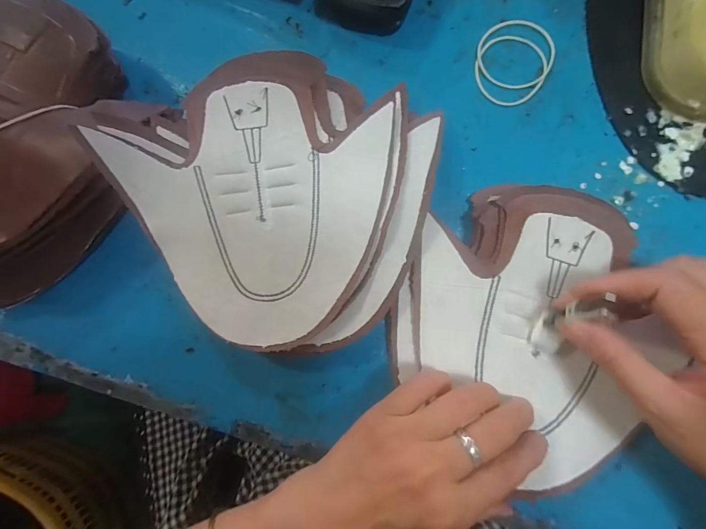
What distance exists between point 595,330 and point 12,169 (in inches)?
14.03

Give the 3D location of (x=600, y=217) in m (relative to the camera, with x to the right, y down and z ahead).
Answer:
(0.158, -0.030, 0.226)

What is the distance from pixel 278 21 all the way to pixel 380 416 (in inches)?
11.62

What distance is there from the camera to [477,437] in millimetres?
180

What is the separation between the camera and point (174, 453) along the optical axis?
428 millimetres

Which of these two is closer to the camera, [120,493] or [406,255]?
[406,255]

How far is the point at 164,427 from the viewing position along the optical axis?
1.450 ft

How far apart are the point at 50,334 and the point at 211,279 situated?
5.63 inches

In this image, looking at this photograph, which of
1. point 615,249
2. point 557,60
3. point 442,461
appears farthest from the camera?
point 557,60

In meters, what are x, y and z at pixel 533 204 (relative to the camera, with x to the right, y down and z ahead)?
(0.116, -0.038, 0.226)

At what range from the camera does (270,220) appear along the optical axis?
231 mm

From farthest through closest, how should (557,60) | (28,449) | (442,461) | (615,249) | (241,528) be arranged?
(28,449), (557,60), (615,249), (241,528), (442,461)

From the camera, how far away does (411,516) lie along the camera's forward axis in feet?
0.557

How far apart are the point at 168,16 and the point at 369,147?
210 mm

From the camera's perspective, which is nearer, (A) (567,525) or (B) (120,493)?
(A) (567,525)

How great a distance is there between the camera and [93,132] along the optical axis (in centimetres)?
21.0

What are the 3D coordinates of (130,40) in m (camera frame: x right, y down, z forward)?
(-0.176, -0.177, 0.279)

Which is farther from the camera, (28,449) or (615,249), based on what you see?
(28,449)

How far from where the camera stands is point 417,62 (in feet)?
0.863

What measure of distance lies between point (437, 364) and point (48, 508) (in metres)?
0.970

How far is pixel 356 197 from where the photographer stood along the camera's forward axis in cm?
22.4

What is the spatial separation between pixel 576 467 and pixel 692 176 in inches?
8.09

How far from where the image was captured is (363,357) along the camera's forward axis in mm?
246
